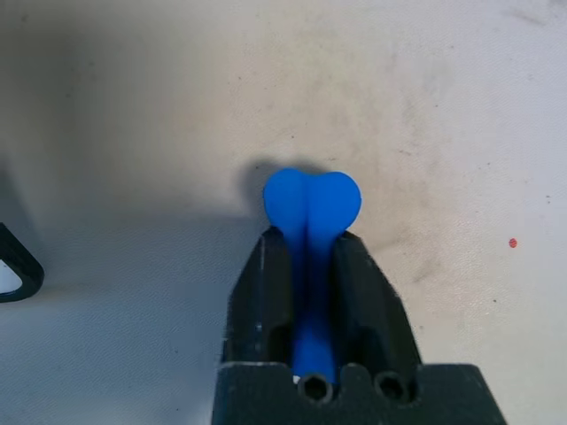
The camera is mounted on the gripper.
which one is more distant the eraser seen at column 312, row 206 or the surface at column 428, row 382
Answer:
eraser seen at column 312, row 206
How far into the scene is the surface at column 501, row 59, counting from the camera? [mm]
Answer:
116
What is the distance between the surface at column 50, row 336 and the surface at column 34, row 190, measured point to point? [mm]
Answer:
52
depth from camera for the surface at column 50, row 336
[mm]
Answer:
122
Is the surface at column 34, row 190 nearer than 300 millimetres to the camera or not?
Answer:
Yes.
